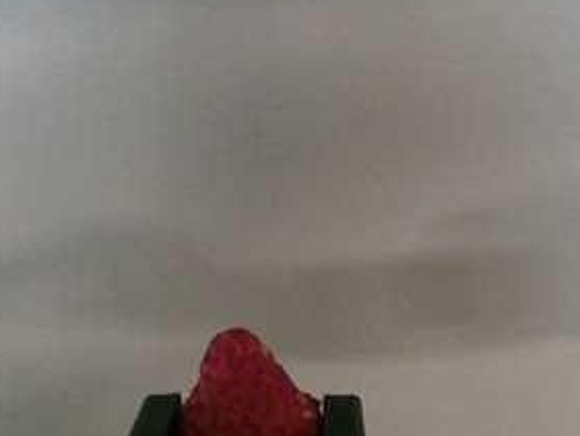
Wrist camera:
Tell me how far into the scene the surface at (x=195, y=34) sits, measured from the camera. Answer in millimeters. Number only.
202
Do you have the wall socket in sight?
No.
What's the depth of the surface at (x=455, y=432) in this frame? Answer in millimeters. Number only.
235
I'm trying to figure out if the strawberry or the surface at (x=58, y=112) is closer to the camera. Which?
strawberry
